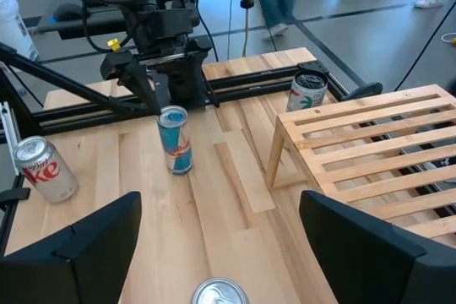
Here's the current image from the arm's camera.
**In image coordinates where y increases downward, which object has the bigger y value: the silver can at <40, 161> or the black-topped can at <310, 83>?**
The silver can.

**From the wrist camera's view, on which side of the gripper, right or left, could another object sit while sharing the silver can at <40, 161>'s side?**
Left.

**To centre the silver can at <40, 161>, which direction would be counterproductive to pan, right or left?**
Right.

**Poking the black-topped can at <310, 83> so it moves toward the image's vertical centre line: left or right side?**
Right.

